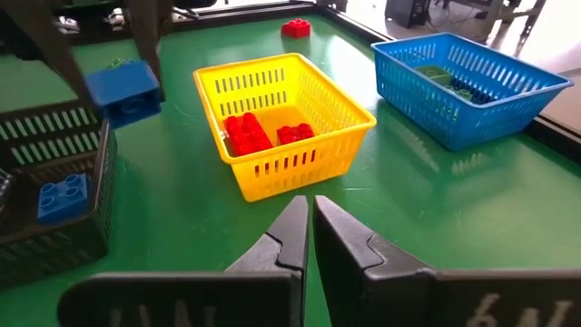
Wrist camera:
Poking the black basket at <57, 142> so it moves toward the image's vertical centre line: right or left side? left
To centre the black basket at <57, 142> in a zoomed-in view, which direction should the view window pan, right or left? left
